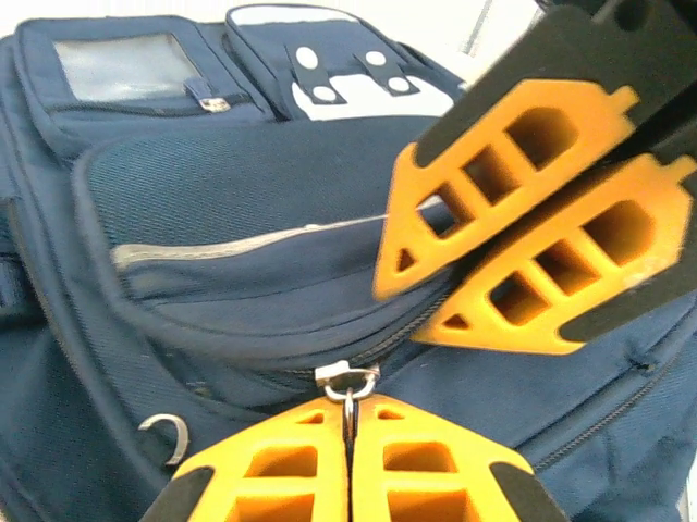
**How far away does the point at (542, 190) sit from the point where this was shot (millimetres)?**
82

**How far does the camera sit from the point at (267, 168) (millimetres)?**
153

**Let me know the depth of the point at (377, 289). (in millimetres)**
101

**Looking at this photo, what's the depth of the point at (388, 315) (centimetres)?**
9.5

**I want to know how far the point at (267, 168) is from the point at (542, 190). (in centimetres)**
9.9

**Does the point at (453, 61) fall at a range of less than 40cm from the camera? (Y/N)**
N

